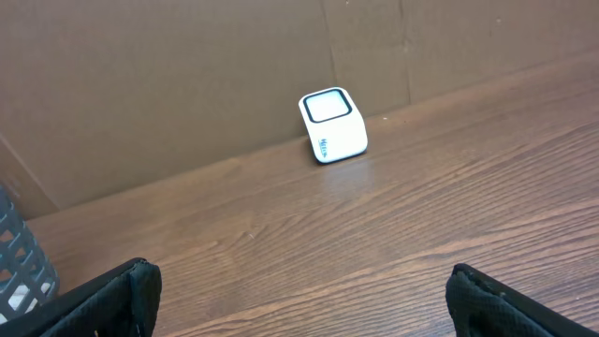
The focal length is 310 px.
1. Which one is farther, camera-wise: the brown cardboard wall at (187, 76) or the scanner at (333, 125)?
the brown cardboard wall
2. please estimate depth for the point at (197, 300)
325 mm
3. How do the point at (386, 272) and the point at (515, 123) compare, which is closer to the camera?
the point at (386, 272)
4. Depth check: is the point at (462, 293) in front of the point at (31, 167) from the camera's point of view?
yes
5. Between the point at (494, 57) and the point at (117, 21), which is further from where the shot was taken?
the point at (494, 57)
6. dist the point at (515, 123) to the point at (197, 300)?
515 mm
